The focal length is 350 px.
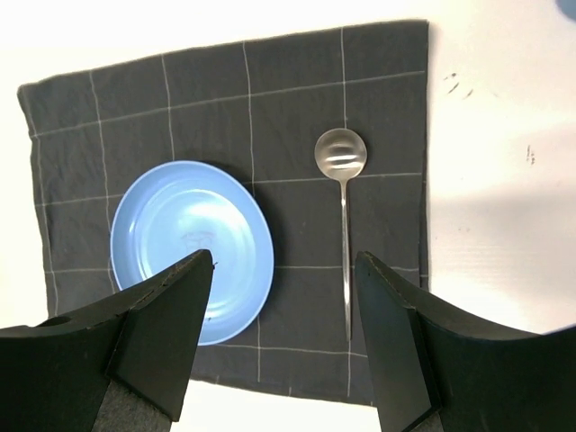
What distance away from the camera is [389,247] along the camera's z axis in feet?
1.115

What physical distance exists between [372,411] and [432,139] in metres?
0.280

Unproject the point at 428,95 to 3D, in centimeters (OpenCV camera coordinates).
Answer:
(12.2, -10.8, 32.2)

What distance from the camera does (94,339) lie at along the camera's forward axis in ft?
0.210

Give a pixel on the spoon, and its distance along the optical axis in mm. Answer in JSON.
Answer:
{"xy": [342, 180], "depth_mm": 345}

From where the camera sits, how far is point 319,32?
1.118 feet

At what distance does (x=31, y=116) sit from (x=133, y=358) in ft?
1.663

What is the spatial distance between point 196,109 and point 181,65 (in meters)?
0.051

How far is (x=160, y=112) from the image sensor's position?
398 mm

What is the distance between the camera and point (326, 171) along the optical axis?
34.2cm

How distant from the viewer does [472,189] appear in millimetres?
319

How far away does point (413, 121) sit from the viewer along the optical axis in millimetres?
323

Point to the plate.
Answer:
(191, 247)

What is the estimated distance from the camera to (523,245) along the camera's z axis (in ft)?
1.023

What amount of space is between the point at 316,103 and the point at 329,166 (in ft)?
0.215

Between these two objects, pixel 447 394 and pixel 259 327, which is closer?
pixel 447 394

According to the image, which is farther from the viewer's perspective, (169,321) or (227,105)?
(227,105)

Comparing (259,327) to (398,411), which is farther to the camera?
(259,327)

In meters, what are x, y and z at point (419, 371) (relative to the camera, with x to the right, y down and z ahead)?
(0.025, 0.032, 0.070)
